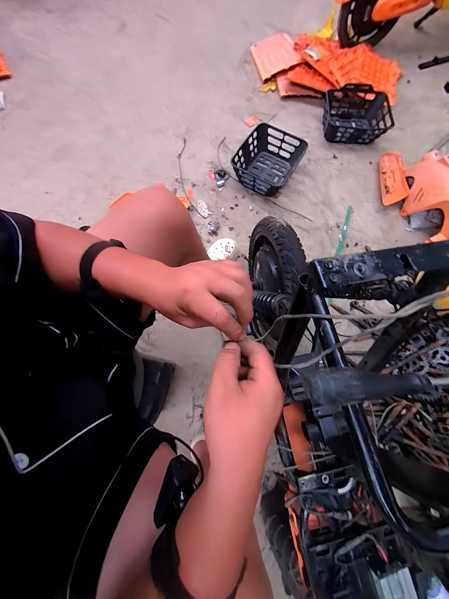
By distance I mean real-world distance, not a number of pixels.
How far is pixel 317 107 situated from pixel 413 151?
0.65m

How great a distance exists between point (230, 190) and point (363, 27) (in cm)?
156.8

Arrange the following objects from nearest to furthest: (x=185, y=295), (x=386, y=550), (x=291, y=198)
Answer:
(x=185, y=295) → (x=386, y=550) → (x=291, y=198)

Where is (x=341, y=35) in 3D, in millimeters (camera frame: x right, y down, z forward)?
(808, -1815, 1415)

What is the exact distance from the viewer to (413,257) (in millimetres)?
233

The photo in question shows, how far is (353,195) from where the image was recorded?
3.566ft

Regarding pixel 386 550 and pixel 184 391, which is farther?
pixel 184 391

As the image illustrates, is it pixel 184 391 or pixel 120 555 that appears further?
pixel 184 391

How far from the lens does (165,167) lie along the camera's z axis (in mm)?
1114

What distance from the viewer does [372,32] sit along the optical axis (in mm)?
1381

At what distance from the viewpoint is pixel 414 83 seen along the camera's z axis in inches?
54.12

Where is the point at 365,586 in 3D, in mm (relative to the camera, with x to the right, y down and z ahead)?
(319, 651, 466)

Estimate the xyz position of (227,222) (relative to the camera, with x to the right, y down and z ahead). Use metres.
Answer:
(0.014, -0.379, 1.011)

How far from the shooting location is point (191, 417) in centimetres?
76.7

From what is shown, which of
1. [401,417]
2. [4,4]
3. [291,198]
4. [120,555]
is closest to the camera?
[120,555]

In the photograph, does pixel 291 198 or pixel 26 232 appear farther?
pixel 291 198

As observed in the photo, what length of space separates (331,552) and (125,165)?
1.60 m

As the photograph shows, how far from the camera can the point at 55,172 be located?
3.584 ft

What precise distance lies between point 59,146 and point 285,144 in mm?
1202

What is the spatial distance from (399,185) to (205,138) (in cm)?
109.4

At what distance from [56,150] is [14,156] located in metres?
0.25

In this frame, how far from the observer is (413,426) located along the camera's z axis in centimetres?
72.3

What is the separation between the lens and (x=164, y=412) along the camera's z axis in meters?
0.77
